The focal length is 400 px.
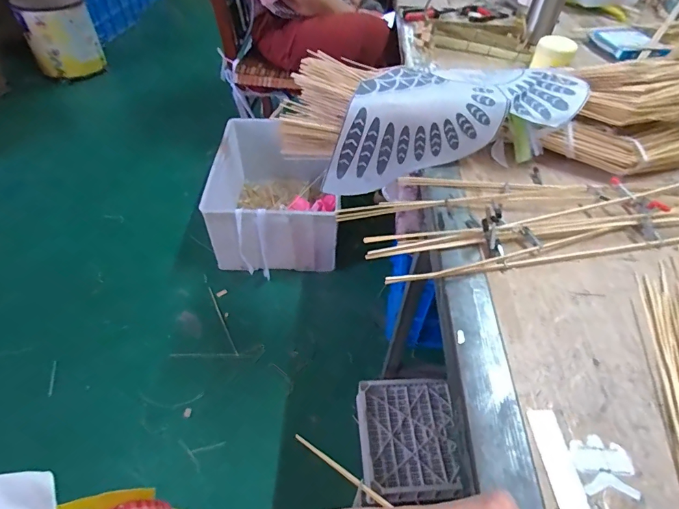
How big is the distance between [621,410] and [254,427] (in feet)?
2.79

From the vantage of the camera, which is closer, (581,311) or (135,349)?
(581,311)

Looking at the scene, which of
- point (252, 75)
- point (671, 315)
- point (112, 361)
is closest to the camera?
point (671, 315)

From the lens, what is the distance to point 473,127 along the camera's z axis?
25.33 inches

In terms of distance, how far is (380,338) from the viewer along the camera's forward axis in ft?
4.06

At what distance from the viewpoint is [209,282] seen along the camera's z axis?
4.306 ft

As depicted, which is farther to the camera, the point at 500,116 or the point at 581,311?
the point at 500,116

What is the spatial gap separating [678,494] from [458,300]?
26.1 cm

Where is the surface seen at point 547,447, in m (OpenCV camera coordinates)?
(0.198, 0.184, 0.382)

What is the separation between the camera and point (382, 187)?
2.307 feet

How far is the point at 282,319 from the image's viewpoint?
127.2 centimetres

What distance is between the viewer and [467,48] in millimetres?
1015

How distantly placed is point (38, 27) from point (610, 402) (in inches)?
93.30

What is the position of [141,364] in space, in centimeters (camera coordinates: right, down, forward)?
(-58.9, 32.7, 118.5)

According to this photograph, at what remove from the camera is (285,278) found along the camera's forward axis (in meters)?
1.35

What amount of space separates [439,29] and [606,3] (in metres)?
0.66

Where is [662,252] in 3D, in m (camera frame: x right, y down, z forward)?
(0.451, -0.003, 0.560)

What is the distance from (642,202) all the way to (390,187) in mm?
383

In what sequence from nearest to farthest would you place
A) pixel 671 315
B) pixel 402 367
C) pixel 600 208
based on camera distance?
pixel 671 315, pixel 600 208, pixel 402 367

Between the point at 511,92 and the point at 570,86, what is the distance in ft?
0.34

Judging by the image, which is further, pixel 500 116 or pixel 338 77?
pixel 338 77

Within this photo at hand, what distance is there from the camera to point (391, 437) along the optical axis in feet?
3.11

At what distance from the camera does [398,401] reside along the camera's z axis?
1.02 metres
